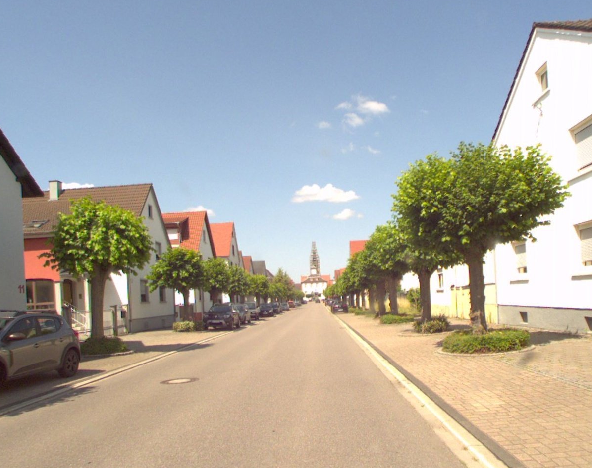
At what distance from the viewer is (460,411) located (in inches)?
231

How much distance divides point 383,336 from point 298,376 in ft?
31.4

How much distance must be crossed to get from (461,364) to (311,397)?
404cm

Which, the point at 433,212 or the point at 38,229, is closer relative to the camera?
the point at 433,212

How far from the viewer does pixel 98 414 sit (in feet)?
22.0

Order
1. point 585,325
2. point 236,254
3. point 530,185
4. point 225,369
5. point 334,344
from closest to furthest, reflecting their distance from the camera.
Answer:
1. point 225,369
2. point 530,185
3. point 585,325
4. point 334,344
5. point 236,254

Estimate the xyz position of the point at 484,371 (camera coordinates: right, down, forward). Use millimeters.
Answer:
(3490, 2511, 8545)

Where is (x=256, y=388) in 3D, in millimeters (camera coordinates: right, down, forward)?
(-663, 2619, 8014)

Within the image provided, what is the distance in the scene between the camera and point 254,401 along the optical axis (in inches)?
273

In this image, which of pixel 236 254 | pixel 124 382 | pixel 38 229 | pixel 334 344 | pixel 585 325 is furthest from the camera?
pixel 236 254

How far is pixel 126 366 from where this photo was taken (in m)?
12.6

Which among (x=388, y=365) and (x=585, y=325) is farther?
(x=585, y=325)

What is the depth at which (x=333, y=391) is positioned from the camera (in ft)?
24.9

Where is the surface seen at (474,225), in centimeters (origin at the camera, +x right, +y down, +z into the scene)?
(397, -17, 1072)

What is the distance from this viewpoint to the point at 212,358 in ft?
42.7

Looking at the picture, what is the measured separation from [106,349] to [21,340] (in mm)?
6578

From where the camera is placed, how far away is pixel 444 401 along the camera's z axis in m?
6.48

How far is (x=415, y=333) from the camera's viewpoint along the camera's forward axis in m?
18.0

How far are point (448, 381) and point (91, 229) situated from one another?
41.7 feet

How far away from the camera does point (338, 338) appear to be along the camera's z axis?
728 inches

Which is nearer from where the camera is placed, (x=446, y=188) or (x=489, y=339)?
(x=489, y=339)

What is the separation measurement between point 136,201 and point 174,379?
75.6 feet

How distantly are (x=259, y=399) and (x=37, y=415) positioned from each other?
3328mm
